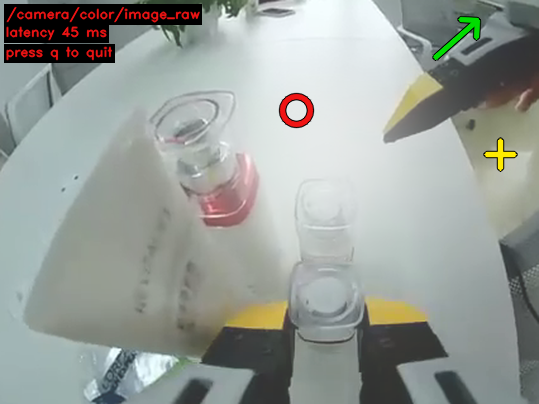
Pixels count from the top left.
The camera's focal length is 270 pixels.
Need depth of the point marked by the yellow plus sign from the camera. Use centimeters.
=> about 115.2 centimetres
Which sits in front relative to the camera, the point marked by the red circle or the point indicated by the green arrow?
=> the point marked by the red circle
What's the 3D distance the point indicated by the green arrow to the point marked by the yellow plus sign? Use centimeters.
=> about 102.3 centimetres
